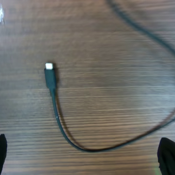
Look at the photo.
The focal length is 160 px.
<question>Along the viewing direction, how far away is the plug at [50, 73]?</question>
<answer>17.1 cm</answer>
<question>How far off is point [125, 83] from the plug at [50, 73]?</question>
<answer>8.8 cm</answer>
<question>Report the depth value at point [66, 105].</question>
<answer>20.1 cm</answer>
<question>From the camera's viewpoint, is point [127, 140] closer in than point [125, 83]? Answer yes or no.</question>
<answer>no</answer>
<question>Would you say point [7, 64] lies more than 8.6 cm from where the camera is? Answer yes or no.</question>
<answer>yes</answer>
<question>What's the distance to point [55, 27] from the camera position?</question>
<answer>15.1 cm</answer>
